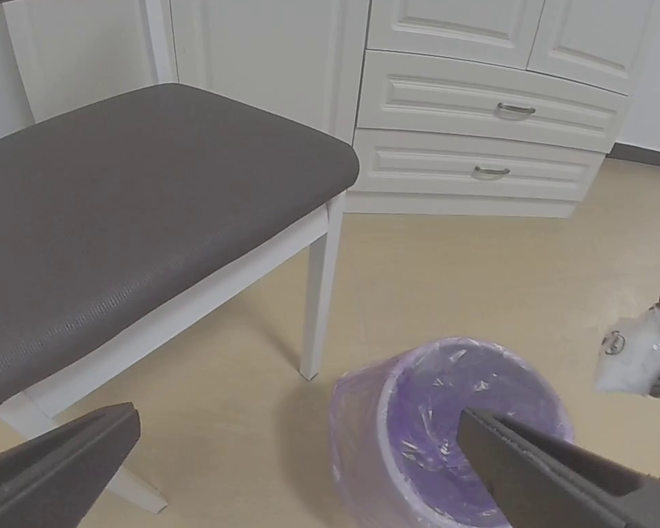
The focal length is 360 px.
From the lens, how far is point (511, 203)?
1028 millimetres

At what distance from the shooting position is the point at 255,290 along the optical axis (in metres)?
0.765

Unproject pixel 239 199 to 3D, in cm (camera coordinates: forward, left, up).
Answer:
(26.0, 6.8, 4.9)

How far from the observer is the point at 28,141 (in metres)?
0.306

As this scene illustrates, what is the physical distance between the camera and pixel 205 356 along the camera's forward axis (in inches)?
24.96

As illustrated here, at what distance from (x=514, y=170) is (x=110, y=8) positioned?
106.9 cm

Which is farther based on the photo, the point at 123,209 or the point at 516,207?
the point at 516,207

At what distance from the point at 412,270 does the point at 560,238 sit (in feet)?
1.834

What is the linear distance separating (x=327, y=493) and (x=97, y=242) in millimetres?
486

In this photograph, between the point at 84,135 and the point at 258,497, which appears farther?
the point at 258,497

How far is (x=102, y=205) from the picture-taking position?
0.237 metres

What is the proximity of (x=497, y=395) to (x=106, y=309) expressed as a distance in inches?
17.86

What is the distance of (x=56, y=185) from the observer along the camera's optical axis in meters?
0.252

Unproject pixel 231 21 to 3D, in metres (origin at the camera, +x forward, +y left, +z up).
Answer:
(0.596, 0.190, 0.483)

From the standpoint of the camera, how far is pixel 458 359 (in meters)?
0.432

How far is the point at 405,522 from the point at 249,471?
290 mm

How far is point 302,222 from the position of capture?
0.341 metres

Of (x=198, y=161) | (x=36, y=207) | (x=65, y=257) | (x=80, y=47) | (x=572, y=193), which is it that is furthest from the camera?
(x=572, y=193)

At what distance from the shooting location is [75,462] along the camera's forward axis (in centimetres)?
6.1

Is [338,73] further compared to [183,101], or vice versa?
[338,73]

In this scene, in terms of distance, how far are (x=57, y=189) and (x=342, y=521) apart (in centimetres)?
55.6

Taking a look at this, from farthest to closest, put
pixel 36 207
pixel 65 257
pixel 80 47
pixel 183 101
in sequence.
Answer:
pixel 80 47
pixel 183 101
pixel 36 207
pixel 65 257

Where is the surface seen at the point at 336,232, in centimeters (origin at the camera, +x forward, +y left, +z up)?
(40.6, -0.7, 3.6)
